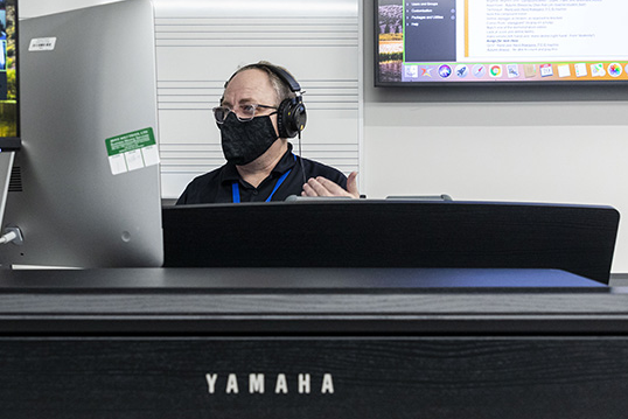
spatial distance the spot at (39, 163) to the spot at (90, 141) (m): 0.1
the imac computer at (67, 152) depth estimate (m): 1.2
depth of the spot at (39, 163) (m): 1.2
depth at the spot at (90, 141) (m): 1.2
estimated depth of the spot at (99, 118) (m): 1.2
